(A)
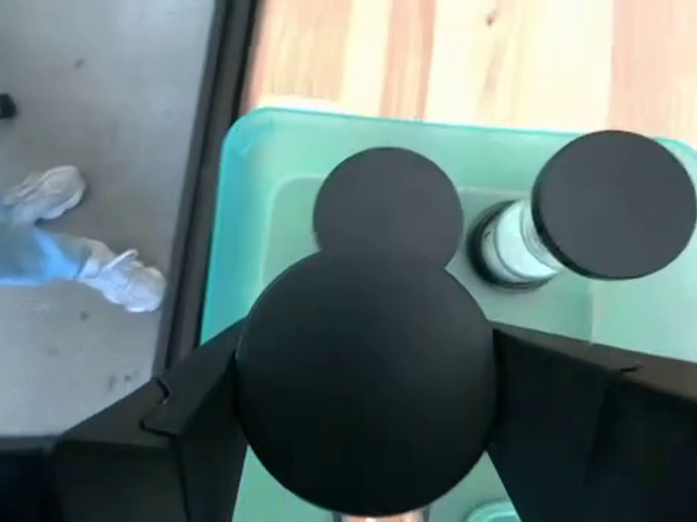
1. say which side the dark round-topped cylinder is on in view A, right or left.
Right
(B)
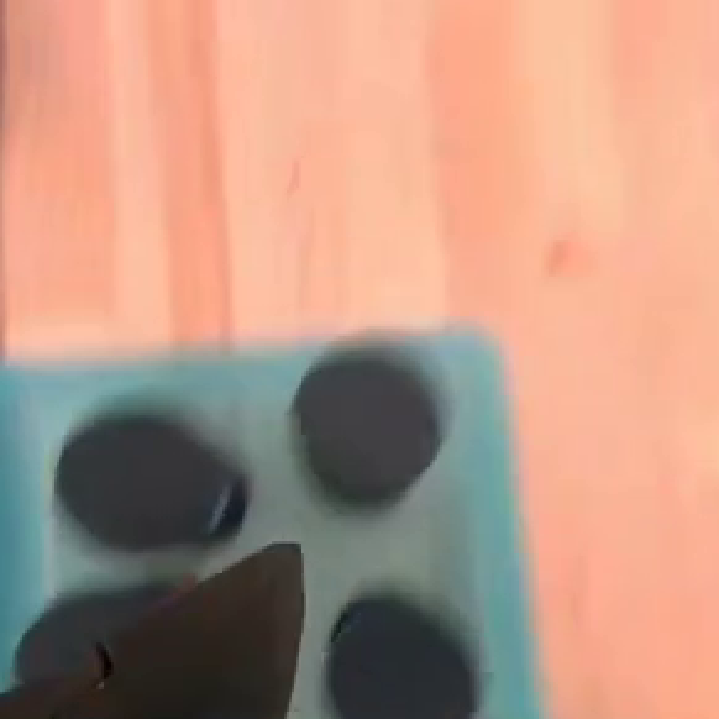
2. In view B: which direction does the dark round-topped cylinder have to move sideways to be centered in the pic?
Right
